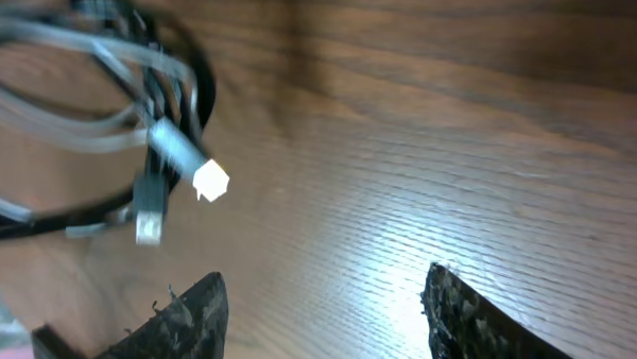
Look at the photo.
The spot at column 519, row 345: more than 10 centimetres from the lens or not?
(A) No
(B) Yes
(A)
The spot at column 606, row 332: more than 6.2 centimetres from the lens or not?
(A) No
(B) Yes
(B)
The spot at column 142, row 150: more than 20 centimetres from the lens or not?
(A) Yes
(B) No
(A)
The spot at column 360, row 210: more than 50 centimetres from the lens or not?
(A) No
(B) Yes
(A)
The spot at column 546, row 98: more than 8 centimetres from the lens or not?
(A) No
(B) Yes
(B)
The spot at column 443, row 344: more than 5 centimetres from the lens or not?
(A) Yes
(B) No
(A)
